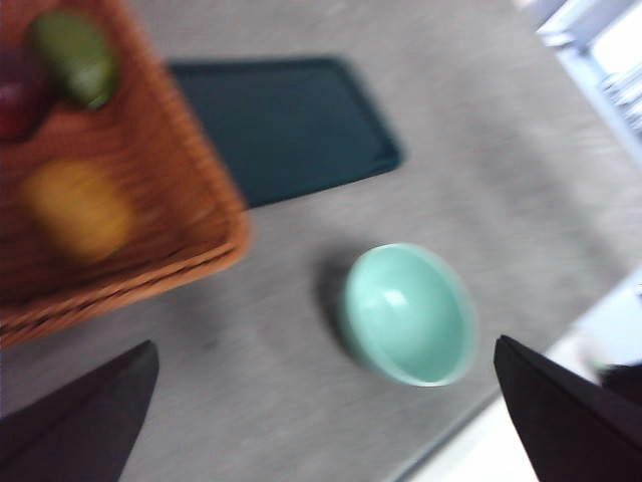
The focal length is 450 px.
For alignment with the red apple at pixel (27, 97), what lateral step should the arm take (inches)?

7.8 inches left

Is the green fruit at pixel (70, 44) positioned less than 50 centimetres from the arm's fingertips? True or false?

true

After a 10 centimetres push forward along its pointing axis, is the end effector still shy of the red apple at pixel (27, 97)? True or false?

true

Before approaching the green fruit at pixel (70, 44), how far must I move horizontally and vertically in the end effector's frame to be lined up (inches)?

7.3 inches left; 3.5 inches up

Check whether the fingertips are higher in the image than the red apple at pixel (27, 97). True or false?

false

